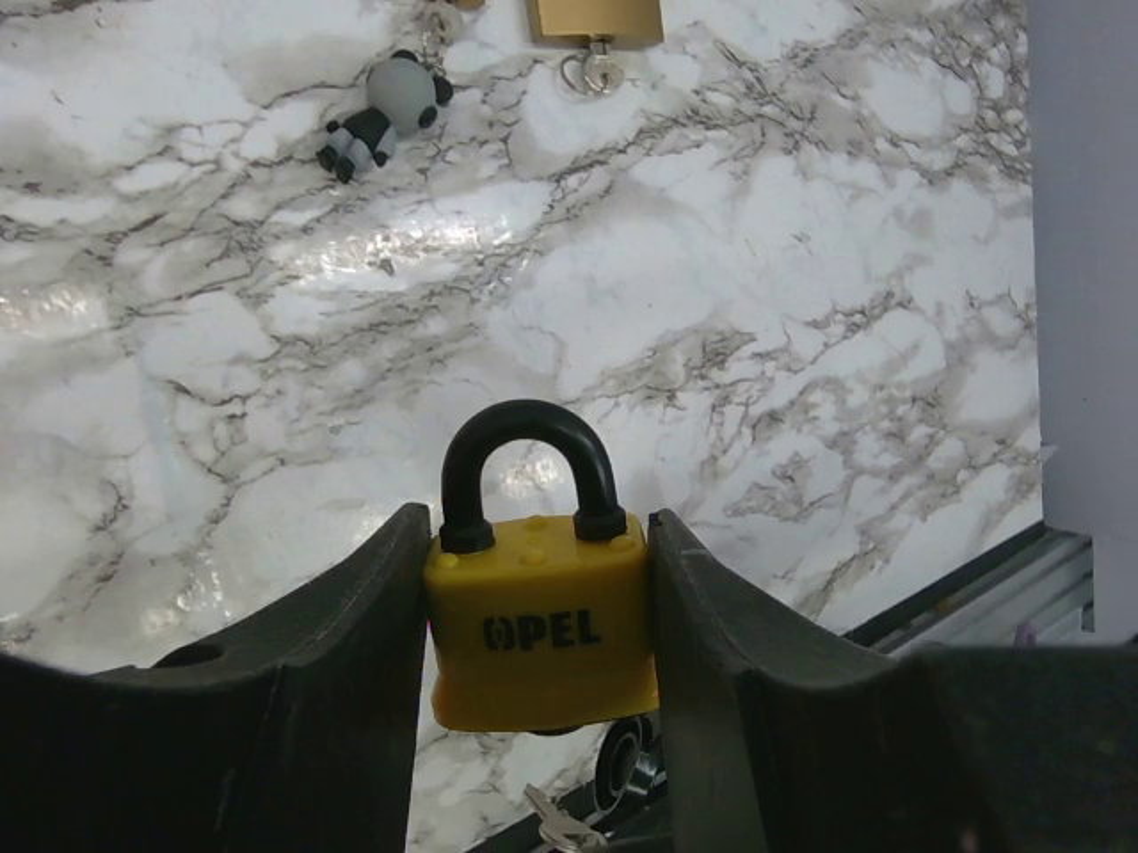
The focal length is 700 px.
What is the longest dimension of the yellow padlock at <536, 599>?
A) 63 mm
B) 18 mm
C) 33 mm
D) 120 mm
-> A
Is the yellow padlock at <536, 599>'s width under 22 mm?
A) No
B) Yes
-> A
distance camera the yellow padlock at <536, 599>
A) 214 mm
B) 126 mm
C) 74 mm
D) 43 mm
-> B
